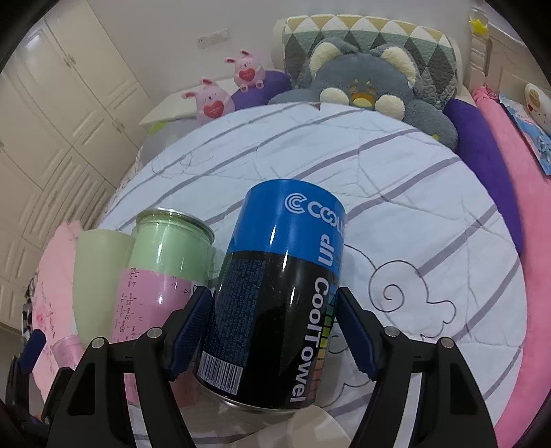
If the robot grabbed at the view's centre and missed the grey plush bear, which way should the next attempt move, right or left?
Right.

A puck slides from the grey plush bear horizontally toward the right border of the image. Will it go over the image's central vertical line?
No.

